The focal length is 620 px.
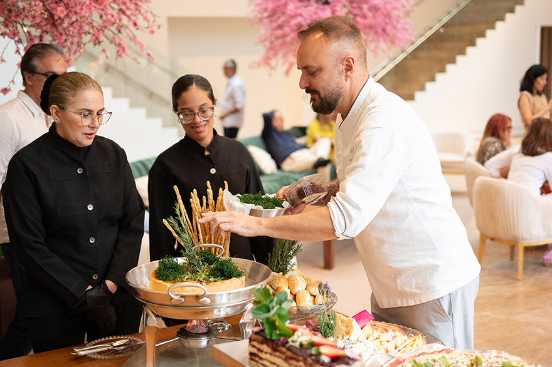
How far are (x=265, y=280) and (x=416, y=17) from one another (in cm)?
1253

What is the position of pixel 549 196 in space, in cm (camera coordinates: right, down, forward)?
(234, 11, 540)

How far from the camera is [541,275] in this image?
5369 mm

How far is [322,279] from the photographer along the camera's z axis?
5275 mm

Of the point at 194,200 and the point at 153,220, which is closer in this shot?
the point at 194,200

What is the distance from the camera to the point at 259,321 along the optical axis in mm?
1779

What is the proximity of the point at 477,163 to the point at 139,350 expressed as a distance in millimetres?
4805

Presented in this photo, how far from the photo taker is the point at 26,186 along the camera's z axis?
204 centimetres

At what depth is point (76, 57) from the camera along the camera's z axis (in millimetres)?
3954

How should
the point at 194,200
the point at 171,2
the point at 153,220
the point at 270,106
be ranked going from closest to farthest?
the point at 194,200
the point at 153,220
the point at 171,2
the point at 270,106

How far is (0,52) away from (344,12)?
4799mm

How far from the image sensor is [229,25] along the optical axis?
41.5 ft

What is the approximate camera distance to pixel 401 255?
6.26ft

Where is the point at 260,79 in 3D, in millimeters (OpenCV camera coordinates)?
(-348, -2258, 13444)

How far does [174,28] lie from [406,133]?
36.0 ft

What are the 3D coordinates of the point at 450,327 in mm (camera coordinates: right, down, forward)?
(543, 450, 1956)

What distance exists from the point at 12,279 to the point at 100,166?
1.39 metres

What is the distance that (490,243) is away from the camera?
6.45 m

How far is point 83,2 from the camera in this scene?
3.45 meters

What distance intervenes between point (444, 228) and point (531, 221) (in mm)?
3583

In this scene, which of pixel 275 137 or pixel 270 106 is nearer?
pixel 275 137

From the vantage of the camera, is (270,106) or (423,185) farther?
(270,106)

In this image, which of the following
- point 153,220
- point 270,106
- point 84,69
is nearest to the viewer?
point 153,220
